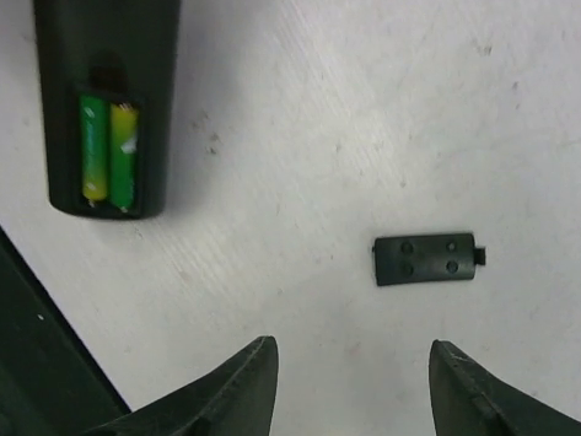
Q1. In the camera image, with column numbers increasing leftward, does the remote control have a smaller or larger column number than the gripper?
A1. larger

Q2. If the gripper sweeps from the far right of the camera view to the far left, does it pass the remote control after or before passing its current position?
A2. after

